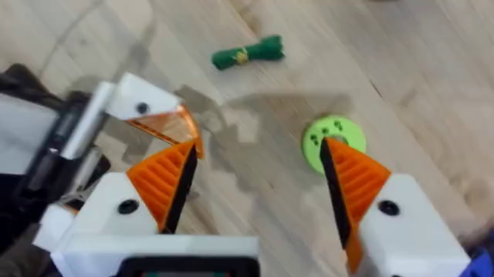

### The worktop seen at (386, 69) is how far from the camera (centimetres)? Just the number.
41.2

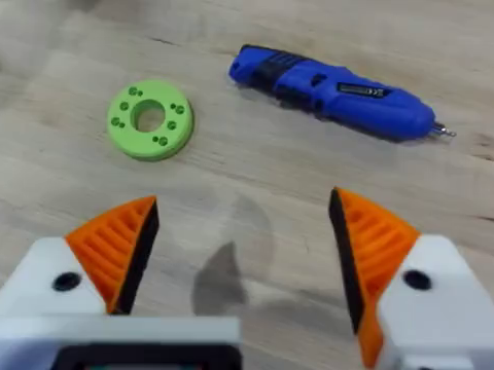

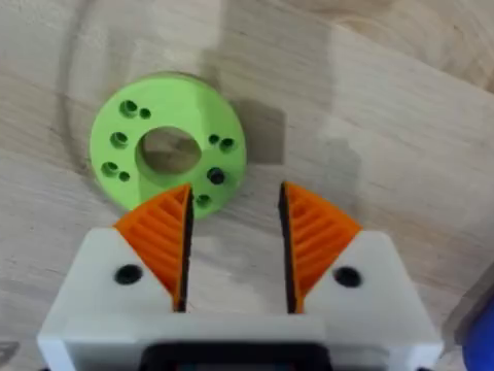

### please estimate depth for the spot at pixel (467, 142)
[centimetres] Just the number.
24.5

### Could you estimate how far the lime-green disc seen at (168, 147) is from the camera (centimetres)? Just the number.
22.6

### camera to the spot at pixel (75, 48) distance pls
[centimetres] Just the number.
20.0

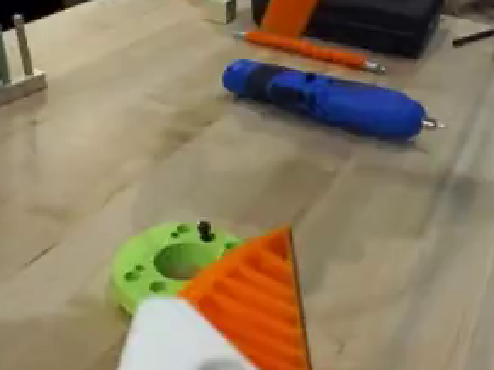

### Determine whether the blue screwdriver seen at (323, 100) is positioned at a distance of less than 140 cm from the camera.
yes

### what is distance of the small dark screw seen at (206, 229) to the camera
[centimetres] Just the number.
42.0

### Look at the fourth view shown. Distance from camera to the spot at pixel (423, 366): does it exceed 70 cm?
no

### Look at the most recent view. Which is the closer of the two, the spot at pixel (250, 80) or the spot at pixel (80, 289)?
spot at pixel (80, 289)

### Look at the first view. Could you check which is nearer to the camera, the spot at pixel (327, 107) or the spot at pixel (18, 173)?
spot at pixel (18, 173)

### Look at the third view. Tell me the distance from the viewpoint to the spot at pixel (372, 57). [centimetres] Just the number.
21.6

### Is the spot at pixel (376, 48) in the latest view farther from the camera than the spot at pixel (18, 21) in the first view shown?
yes

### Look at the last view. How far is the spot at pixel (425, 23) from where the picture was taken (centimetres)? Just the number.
76.1

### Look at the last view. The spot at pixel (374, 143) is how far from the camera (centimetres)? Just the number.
58.9

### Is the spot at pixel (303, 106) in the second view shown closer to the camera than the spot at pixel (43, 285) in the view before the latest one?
no

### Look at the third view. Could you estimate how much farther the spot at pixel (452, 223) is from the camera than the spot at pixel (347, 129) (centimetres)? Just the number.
3.8

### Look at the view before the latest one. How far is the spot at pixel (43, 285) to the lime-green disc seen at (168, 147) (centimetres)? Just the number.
14.6

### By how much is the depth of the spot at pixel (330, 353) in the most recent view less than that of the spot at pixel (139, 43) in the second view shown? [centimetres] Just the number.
7.4

